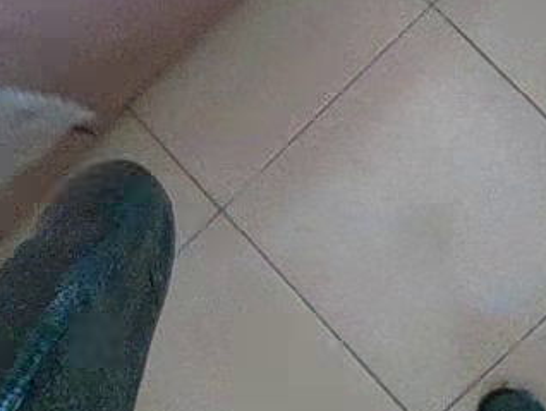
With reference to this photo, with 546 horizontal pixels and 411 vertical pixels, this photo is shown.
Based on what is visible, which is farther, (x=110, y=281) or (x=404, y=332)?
(x=404, y=332)

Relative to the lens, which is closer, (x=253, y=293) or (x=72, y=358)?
(x=72, y=358)

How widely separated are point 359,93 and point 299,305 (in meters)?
0.23

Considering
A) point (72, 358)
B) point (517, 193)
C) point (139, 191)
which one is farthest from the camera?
point (517, 193)

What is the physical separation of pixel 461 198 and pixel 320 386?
0.24m

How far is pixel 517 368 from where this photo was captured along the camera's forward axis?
664 mm

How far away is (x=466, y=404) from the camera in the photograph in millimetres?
672

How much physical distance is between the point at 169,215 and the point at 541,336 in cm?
63.6

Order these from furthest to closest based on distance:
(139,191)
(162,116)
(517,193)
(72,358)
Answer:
(162,116) → (517,193) → (139,191) → (72,358)

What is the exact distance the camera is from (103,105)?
69.0cm

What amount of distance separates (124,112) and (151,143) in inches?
1.80

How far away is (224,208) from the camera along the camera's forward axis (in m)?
0.74

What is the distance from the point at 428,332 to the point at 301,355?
13.3cm

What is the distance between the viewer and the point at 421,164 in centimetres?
68.6

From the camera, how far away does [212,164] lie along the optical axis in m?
0.74

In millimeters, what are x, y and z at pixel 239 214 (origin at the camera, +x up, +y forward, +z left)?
(-9, 736, 34)

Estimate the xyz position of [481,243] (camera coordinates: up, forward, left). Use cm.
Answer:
(-3.8, 67.1, -20.8)

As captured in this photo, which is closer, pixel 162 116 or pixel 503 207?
pixel 503 207

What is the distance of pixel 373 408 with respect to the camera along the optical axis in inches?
27.45

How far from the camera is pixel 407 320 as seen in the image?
689 mm

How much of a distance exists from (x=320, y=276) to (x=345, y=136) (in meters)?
0.15

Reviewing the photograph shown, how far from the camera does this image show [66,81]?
1.894 ft

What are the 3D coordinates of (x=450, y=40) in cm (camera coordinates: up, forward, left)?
(16.8, 67.9, -18.0)
